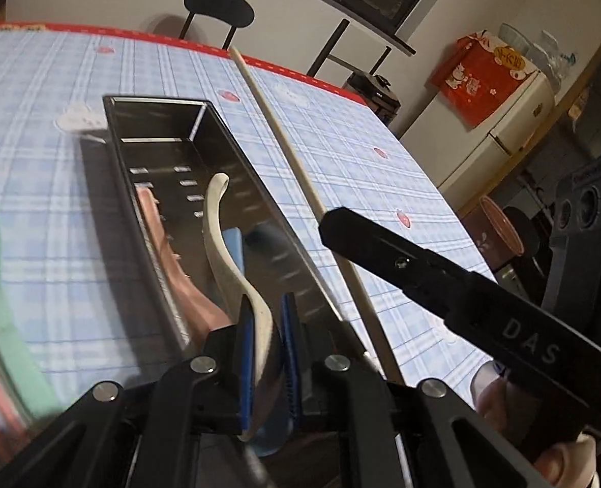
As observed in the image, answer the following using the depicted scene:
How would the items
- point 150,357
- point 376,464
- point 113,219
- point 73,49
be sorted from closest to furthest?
point 376,464, point 150,357, point 113,219, point 73,49

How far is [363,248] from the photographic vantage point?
0.396 feet

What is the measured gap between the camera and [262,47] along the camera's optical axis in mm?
1157

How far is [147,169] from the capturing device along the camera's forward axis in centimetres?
21.6

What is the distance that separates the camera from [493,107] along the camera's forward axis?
1.355m

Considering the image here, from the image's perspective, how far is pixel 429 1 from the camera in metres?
1.235

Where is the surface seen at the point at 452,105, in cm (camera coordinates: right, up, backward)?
(91.6, 78.9, -155.5)

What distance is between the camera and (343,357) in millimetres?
84

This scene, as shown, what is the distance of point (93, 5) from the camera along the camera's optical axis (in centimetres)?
66.3

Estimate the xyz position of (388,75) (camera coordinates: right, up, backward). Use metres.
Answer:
(0.529, 0.955, -1.569)

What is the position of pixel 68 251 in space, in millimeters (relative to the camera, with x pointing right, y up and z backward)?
(-134, -6, -147)

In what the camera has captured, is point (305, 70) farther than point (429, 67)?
No

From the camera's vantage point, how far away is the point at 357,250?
0.122 metres

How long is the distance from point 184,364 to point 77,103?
0.270 m

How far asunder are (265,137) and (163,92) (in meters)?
0.126

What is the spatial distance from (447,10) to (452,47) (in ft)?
0.945

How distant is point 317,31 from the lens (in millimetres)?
1183

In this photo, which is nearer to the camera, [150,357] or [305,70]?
[150,357]

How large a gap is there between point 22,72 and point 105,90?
10.8 centimetres

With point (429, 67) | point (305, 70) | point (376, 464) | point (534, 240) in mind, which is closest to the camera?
point (376, 464)

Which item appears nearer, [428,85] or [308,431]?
[308,431]

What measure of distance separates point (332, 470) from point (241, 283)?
0.132 metres

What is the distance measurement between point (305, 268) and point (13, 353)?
0.166 m
